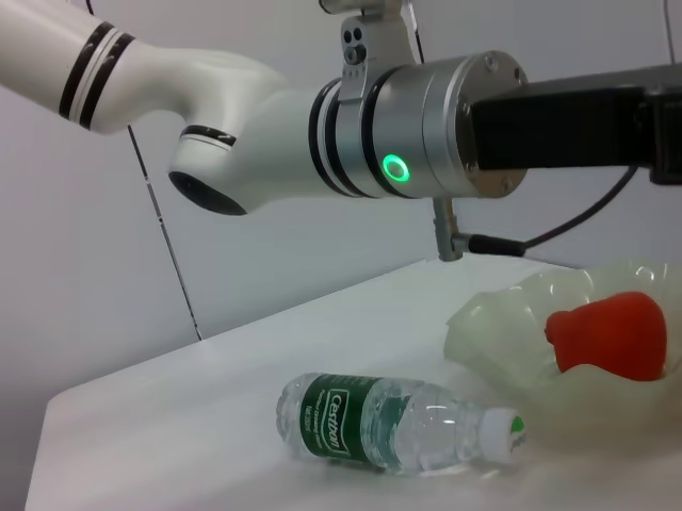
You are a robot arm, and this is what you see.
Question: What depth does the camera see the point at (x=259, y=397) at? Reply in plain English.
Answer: The camera is separated from the point at (x=259, y=397) by 633 mm.

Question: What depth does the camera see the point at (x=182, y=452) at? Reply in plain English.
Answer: The camera is separated from the point at (x=182, y=452) by 562 mm.

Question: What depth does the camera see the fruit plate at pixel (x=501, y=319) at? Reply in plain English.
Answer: The camera is separated from the fruit plate at pixel (x=501, y=319) by 559 mm.

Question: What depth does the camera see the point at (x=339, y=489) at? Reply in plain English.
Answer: The camera is separated from the point at (x=339, y=489) by 446 mm.

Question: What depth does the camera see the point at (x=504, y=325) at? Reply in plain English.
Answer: The camera is separated from the point at (x=504, y=325) by 558 mm.

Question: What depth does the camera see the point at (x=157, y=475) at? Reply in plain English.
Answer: The camera is separated from the point at (x=157, y=475) by 534 mm.

